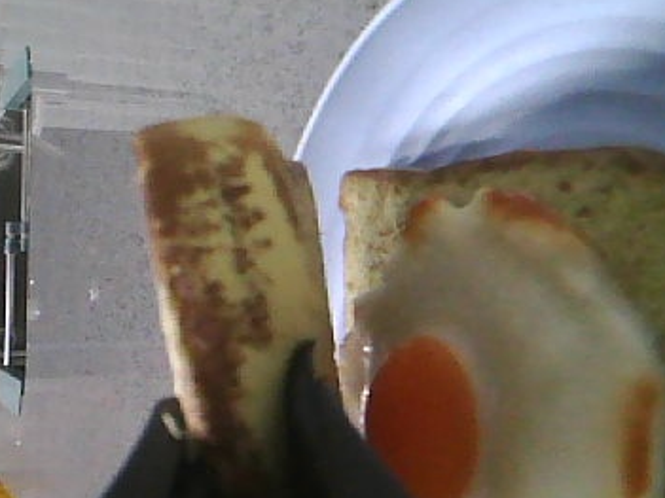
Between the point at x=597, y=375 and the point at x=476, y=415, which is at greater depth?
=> point at x=476, y=415
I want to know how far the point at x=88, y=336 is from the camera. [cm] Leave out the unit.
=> 65.1
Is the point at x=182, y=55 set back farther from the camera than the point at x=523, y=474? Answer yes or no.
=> Yes.
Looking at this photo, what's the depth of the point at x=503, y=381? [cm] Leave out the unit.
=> 18.7
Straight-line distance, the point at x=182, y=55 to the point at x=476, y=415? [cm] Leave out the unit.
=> 33.6
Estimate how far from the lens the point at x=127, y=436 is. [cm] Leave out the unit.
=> 54.8
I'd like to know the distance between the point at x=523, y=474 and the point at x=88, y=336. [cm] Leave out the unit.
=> 51.4
